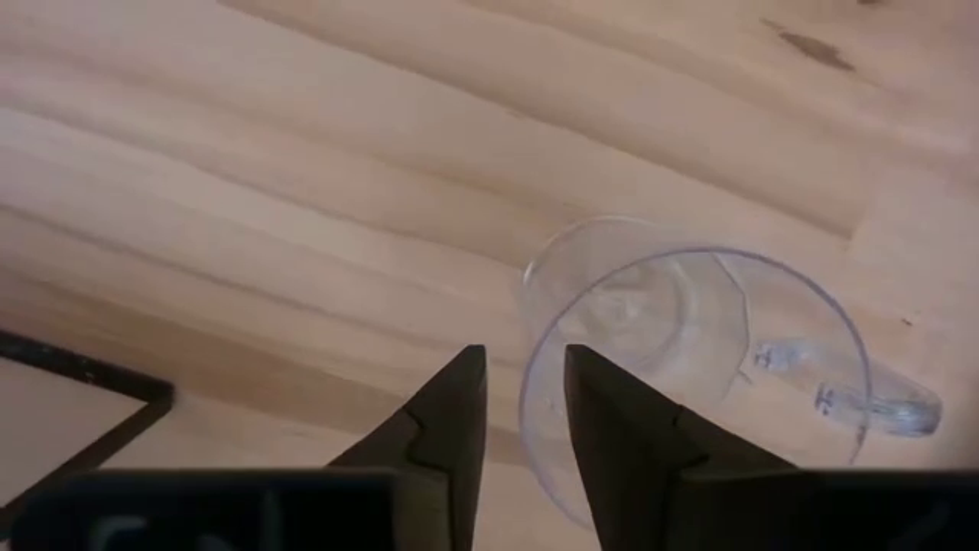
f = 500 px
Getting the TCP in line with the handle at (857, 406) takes 14.1 cm to the right and 6.4 cm down.
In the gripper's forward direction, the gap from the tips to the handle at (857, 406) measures 7.4 cm.
